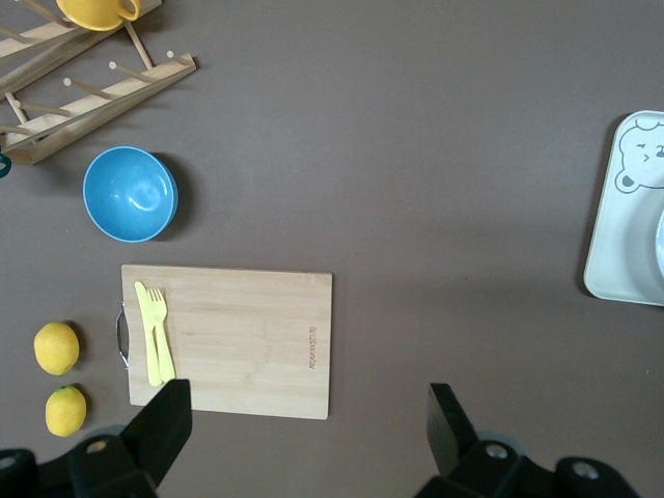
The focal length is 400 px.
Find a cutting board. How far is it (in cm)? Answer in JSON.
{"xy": [247, 331], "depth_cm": 62.8}
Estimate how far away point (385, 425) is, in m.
0.651
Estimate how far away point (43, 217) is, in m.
0.634
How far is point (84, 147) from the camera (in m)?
0.611
